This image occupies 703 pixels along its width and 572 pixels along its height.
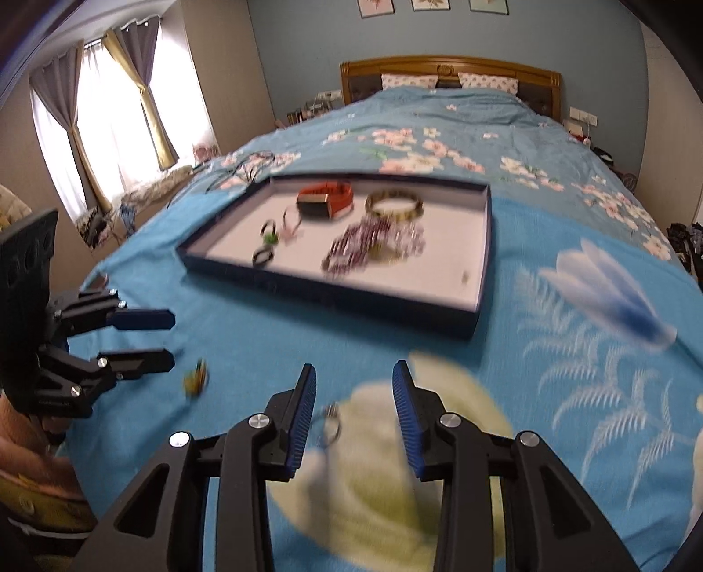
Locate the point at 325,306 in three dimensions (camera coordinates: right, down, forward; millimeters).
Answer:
(-20, 1, 193)

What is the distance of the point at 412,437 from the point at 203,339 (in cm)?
18.2

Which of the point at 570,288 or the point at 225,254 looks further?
the point at 225,254

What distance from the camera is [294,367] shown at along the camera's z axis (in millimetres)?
167

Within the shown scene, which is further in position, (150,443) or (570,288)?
(570,288)

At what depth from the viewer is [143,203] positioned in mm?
1538

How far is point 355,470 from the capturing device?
11.8cm

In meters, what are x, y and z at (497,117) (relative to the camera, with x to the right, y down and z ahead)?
(0.807, -1.044, 1.077)

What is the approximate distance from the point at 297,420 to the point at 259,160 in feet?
3.611

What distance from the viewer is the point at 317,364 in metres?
0.166

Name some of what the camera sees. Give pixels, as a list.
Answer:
- silver ring [329, 424]
- wooden headboard [448, 70]
- curtained window [105, 119]

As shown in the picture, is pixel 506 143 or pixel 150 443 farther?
pixel 506 143

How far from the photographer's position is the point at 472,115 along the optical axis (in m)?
1.103

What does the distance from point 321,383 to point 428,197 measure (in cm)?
23.1

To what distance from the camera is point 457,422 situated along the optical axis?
75 mm

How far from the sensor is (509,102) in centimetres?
112.9

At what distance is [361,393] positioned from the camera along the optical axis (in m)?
0.148

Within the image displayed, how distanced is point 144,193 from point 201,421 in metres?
2.287
